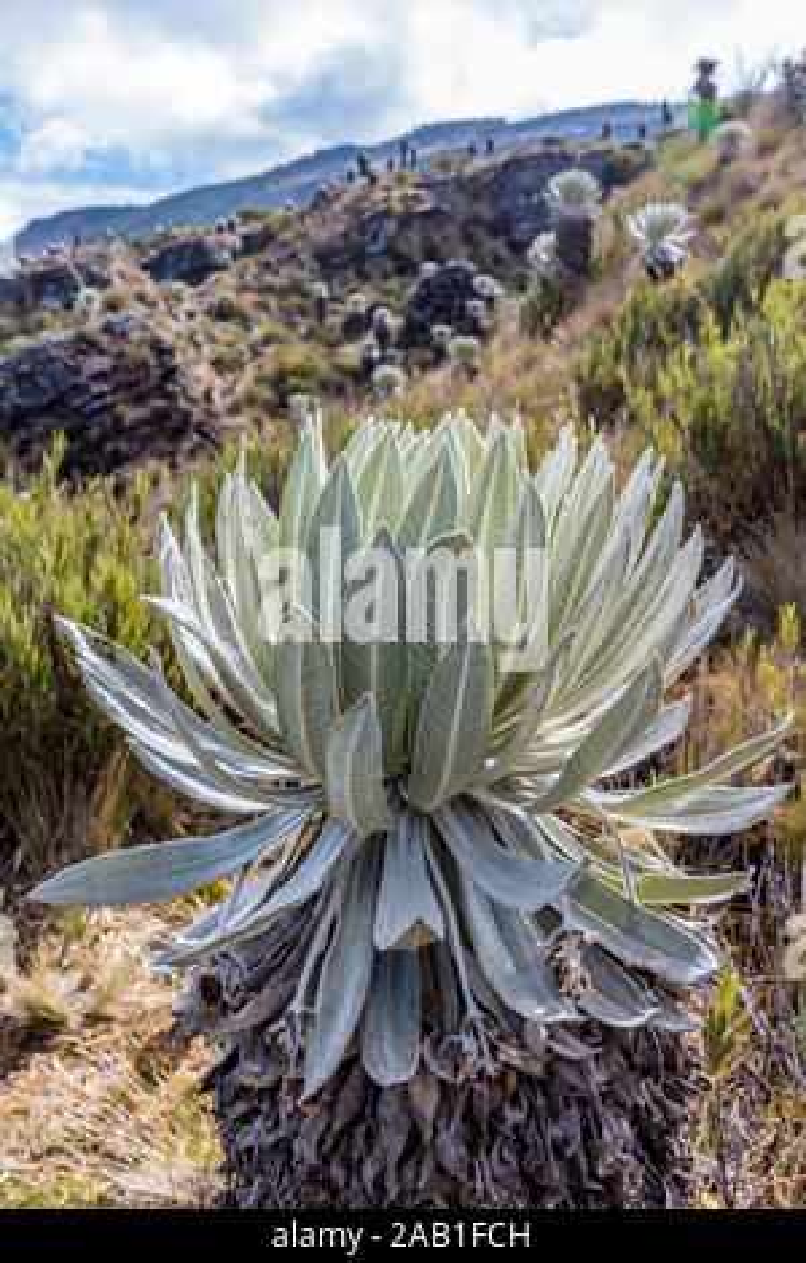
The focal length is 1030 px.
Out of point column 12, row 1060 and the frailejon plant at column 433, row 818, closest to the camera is the frailejon plant at column 433, row 818.
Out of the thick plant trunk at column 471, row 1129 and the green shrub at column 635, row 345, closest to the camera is the thick plant trunk.
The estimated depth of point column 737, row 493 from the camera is 2.8m.
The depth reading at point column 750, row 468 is 2.8m.
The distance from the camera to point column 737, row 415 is 2.8m.
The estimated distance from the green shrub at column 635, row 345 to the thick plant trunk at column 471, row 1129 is 3.6m.
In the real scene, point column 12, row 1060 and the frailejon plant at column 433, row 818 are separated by 1.0m, point to point.
